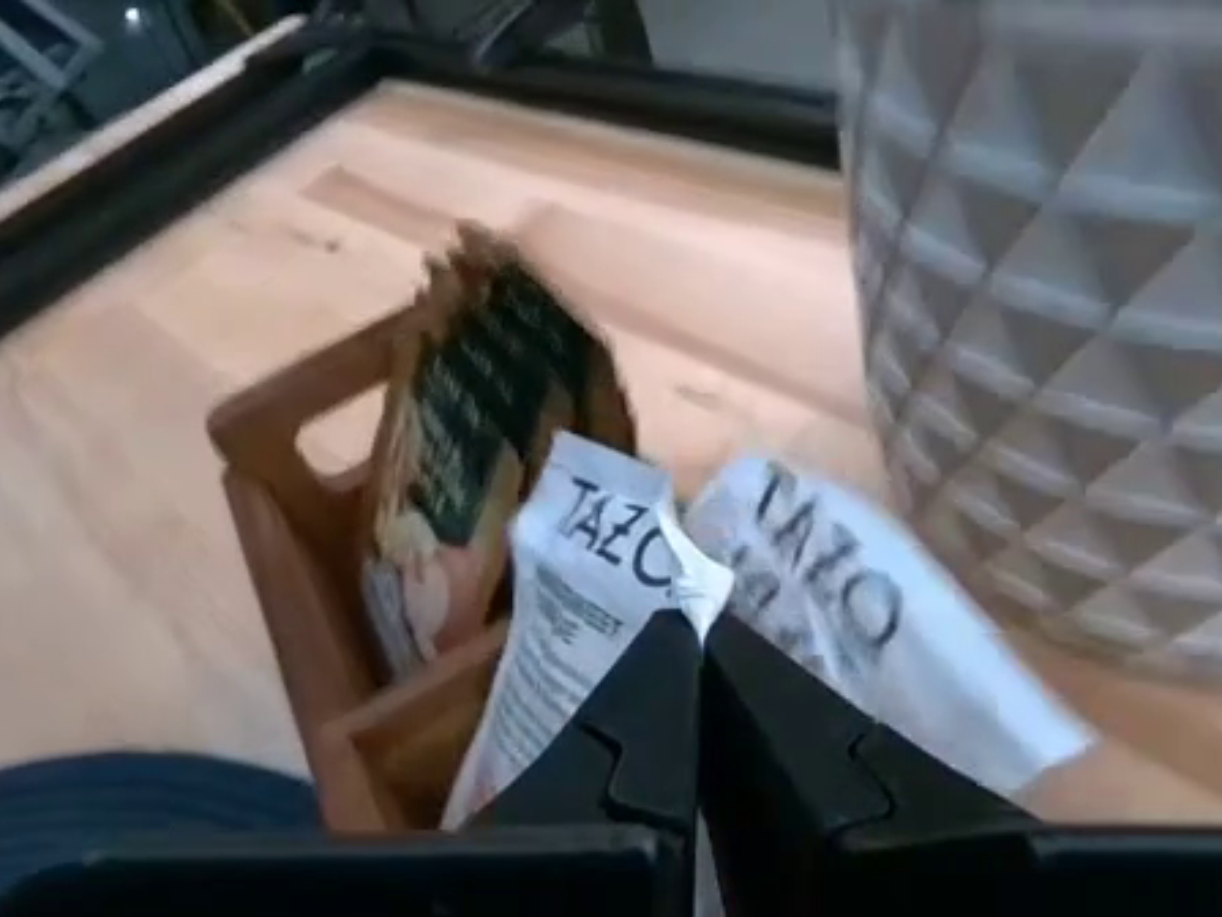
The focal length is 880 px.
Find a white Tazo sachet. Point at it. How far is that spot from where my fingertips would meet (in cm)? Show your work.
Where the fingertips would meet: pixel (703, 645), depth: about 10.9 cm
White Tazo sachet: pixel (844, 590), depth: about 11.6 cm
Forward = object depth - fingertip depth = 11.6 - 10.9 = 0.7 cm
Right of the fingertips: about 1.9 cm
Down from the fingertips: about -0.6 cm
Total distance = sqrt(forward^2 + right^2 + down^2) = sqrt(0.7^2 + 1.9^2 + (-0.6)^2) = 2.1 cm
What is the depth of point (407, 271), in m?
0.340
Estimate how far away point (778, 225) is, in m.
0.295
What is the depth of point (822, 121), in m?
0.300
